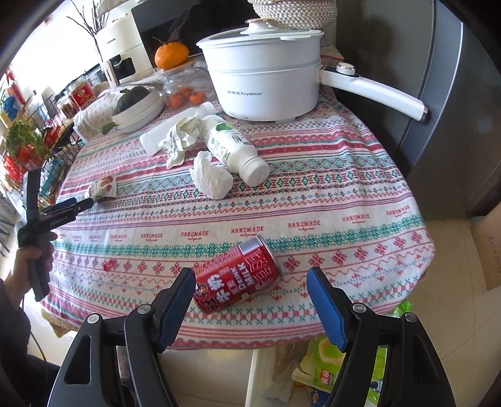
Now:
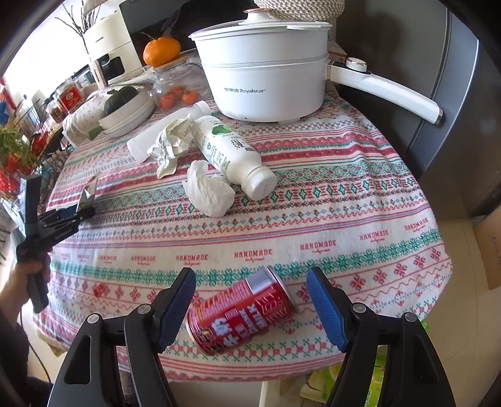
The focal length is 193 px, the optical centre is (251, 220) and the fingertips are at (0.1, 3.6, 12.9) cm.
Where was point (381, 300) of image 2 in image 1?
[361, 274]
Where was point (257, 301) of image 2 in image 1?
[246, 260]
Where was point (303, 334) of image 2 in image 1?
[289, 301]
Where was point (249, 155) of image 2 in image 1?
[246, 148]
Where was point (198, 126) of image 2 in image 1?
[204, 123]
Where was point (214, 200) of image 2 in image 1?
[215, 183]
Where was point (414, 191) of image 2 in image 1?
[398, 181]
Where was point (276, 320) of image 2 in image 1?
[262, 278]
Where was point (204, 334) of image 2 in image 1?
[201, 291]
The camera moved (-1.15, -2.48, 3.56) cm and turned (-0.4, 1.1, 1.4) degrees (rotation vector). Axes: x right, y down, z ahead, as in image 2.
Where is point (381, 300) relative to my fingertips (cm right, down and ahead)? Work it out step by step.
Match in image 1: (361, 274)
Lens distortion: too large to triangulate
Estimated depth ≈ 15.1 cm
Right of the camera ≈ 13.2 cm
Down from the camera ≈ 8.1 cm
Offset = (right, down, depth) − fingertips = (13.2, 8.1, 15.1) − (0.1, 3.6, 12.9) = (13.1, 4.5, 2.2) cm
Is that point where the fingertips would close? no
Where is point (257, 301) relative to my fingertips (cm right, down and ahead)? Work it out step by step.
Match in image 1: (246, 260)
Lens distortion: too large to triangulate
Estimated depth ≈ 13.2 cm
Right of the camera ≈ 0.4 cm
Down from the camera ≈ 5.9 cm
Offset = (right, down, depth) − fingertips = (0.4, 5.9, 13.2) − (0.1, 3.6, 12.9) = (0.3, 2.3, 0.3) cm
Is that point where the fingertips would close? no
